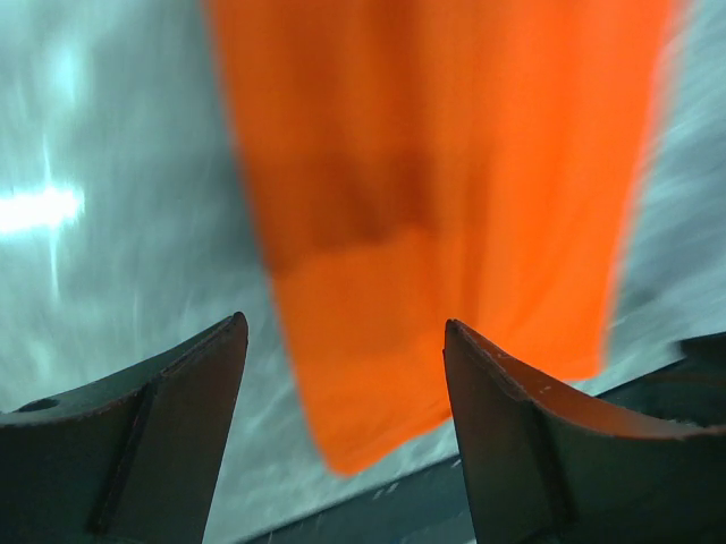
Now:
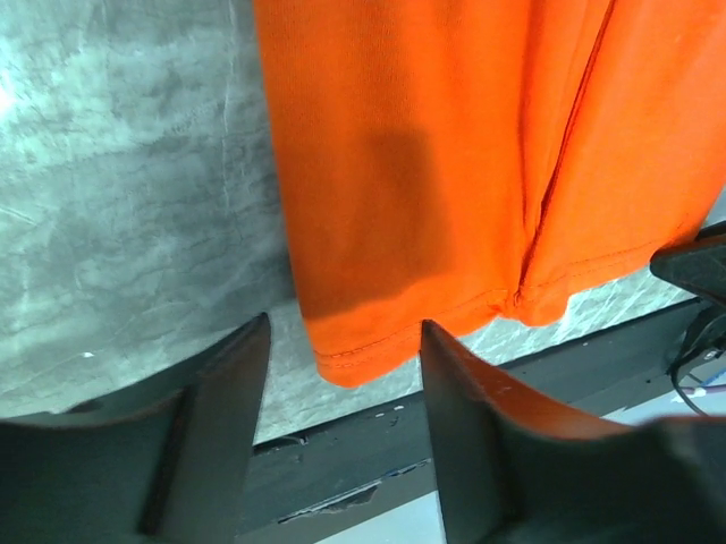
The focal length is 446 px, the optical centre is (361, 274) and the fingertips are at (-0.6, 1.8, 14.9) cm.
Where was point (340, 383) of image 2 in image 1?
[342, 471]
